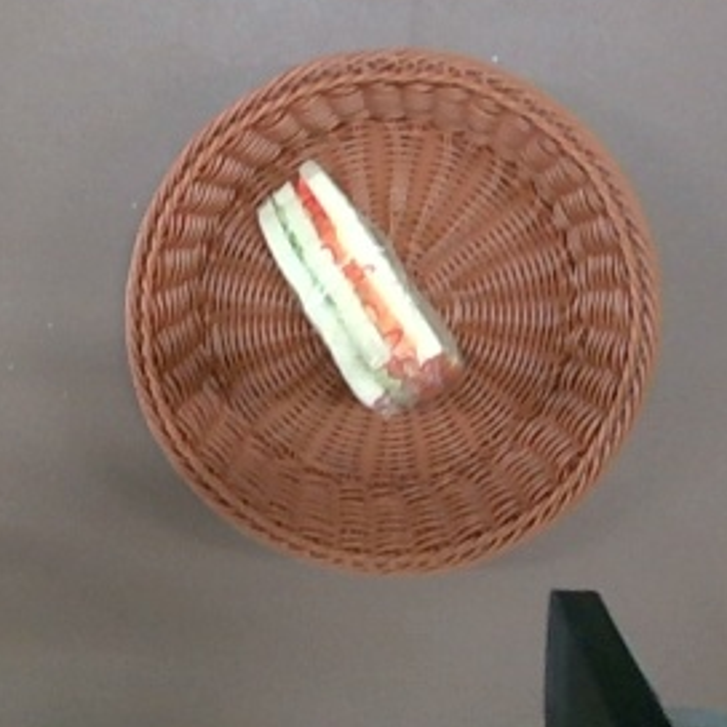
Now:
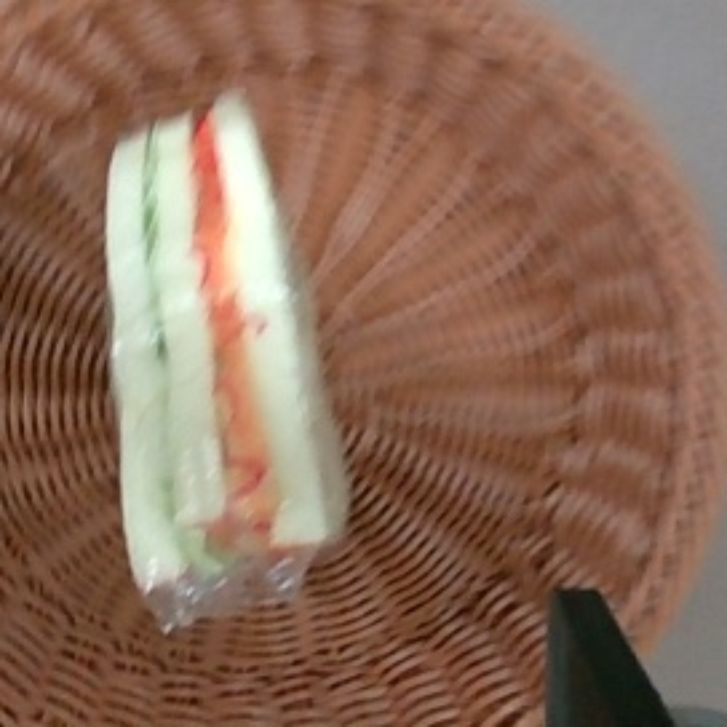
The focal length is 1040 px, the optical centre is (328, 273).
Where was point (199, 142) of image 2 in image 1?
[300, 191]
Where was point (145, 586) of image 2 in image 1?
[368, 403]
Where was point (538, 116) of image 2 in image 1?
[471, 99]
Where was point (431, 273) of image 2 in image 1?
[454, 206]
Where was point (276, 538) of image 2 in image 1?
[420, 360]
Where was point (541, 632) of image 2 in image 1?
[597, 376]
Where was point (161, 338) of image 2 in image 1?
[326, 294]
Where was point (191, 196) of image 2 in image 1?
[309, 220]
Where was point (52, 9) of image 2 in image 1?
[201, 157]
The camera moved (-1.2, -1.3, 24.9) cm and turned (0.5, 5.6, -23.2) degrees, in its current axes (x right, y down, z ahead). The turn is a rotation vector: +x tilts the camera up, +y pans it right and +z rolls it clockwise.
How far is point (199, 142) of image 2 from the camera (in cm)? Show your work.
In image 1: (300, 191)
Lens distortion: small
Without the rotation = (300, 191) rotated by (-0.5, -5.6, 23.2) degrees = (234, 175)
Shift in x = 234 − 199 = 35 px
Pixels from centre = 234 − 328 = -94 px
Depth = (focal length × move right − pixels from centre × move ahead) / shift = (1040 × (-1.2) − (-94) × 24.9) / 35 = (-1248 − (-2340.6)) / 35 = 1092.6 / 35 = 31.2 cm
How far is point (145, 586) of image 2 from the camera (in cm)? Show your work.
In image 1: (368, 403)
Lens distortion: small
Without the rotation = (368, 403) rotated by (-0.5, -5.6, 23.2) degrees = (212, 397)
Shift in y = 397 − 586 = -189 px
Pixels from centre = 397 − 273 = 124 px
Depth = (focal length × move down − pixels from centre × move ahead) / shift = (1040 × (-1.3) − 124 × 24.9) / (-189) = (-1352 − 3087.6) / (-189) = -4439.6 / (-189) = 23.5 cm
